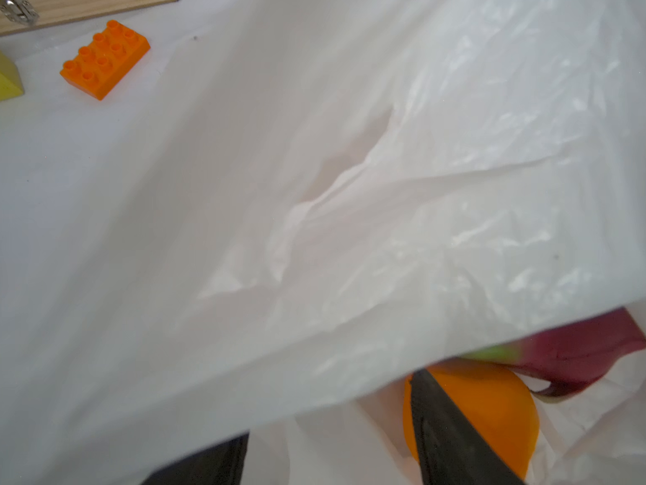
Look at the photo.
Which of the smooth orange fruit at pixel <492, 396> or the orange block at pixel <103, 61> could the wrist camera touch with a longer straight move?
the orange block
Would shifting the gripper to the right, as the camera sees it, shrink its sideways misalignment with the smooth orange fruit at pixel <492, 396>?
yes
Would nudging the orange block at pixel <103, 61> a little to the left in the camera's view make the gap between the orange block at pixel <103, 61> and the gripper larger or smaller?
larger
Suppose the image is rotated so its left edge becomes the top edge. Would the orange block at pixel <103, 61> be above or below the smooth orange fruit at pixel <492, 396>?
above
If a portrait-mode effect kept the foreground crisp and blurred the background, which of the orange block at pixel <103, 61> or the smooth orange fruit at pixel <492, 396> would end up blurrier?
the orange block
